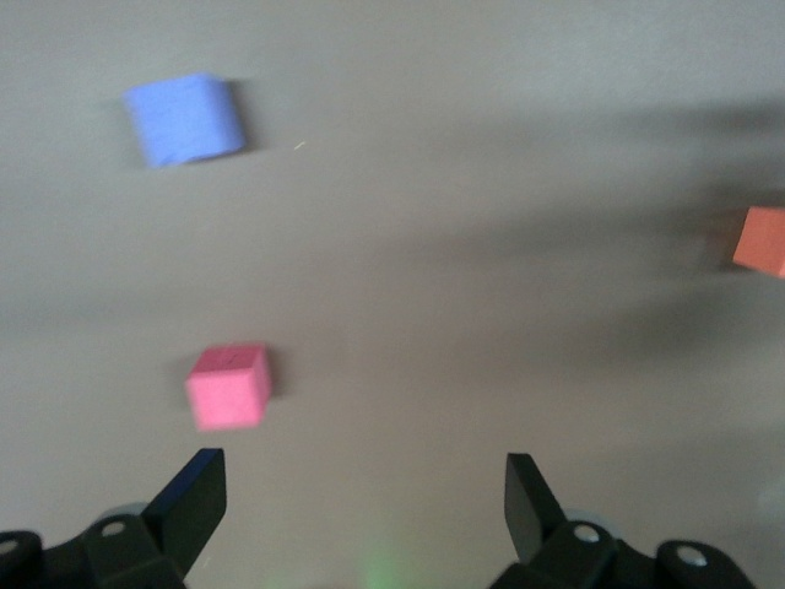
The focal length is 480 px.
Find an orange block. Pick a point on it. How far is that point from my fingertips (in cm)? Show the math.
Where the fingertips would meet: pixel (366, 479), depth ≈ 16.4 cm
Orange block: pixel (763, 239), depth ≈ 47.8 cm
Forward = object depth − fingertip depth = 47.8 − 16.4 = 31.4 cm
Right of the fingertips ≈ 38.3 cm
Down from the fingertips ≈ -12.3 cm
Total distance = √(forward² + right² + down²) = √(31.4² + 38.3² + (-12.3)²) = 51.0 cm
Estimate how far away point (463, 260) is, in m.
0.484
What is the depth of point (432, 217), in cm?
46.5
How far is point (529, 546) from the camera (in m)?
0.124
